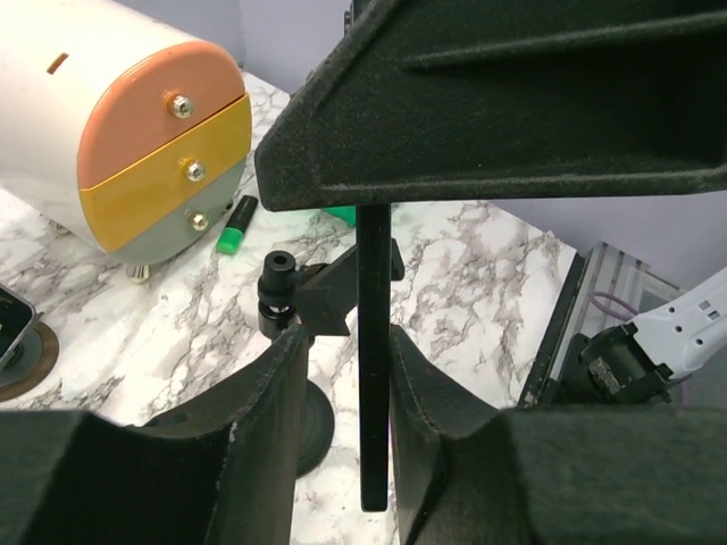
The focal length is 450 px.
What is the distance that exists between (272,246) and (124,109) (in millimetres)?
265

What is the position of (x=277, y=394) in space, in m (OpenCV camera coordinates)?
(-0.018, 0.024, 0.092)

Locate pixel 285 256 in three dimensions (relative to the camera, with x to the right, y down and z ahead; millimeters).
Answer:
(-49, -13, 270)

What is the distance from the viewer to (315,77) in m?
0.078

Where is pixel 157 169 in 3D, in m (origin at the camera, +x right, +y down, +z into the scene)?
(-0.205, -0.106, 0.431)

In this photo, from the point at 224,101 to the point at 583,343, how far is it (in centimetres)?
54.0

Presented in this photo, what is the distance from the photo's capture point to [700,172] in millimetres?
67

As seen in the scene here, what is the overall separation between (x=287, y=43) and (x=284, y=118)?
83.7 centimetres

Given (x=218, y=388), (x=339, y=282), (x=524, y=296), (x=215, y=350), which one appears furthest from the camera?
(x=524, y=296)

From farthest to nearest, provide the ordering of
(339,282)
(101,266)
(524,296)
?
(524,296) > (101,266) > (339,282)

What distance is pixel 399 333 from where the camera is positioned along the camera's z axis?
134 millimetres

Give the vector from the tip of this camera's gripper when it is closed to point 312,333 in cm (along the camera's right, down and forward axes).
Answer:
(-2.1, 0.9, 8.0)

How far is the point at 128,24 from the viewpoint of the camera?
1.319 feet

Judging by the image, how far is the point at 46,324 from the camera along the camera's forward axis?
1.553 ft

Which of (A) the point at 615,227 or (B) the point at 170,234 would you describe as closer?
(B) the point at 170,234

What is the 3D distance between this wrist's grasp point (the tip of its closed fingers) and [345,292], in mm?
90

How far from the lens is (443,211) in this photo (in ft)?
2.351

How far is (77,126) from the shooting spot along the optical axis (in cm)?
35.4

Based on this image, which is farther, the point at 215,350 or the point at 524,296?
the point at 524,296

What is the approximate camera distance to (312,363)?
0.512m

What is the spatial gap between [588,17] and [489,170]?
0.091 ft

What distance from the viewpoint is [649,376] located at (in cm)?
41.6

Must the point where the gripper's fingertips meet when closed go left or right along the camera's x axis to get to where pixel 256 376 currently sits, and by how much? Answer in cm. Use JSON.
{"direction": "left", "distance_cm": 1.8}

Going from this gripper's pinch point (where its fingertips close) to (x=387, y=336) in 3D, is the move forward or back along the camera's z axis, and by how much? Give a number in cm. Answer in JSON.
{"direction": "back", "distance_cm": 4.2}

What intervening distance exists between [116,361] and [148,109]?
0.855 ft

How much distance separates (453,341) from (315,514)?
26.3 cm

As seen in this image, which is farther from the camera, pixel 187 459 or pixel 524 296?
pixel 524 296
